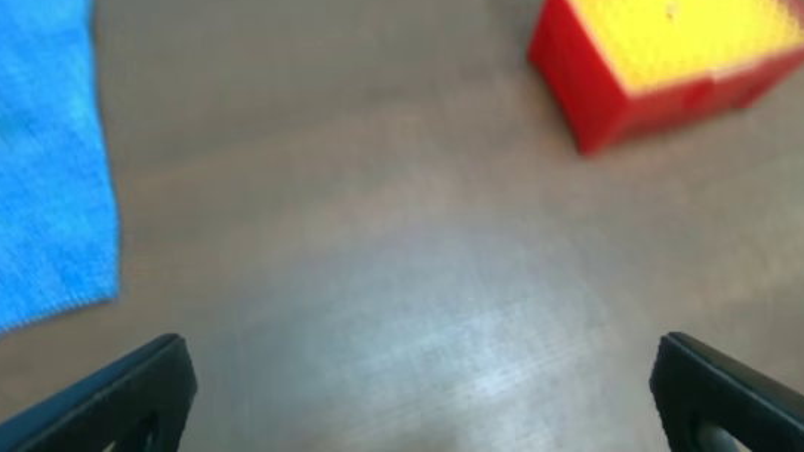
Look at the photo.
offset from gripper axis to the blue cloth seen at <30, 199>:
205mm to the left, 41mm down
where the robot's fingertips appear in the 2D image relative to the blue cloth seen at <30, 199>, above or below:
below
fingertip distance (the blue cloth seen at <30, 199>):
248mm
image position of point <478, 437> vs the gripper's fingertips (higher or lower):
lower
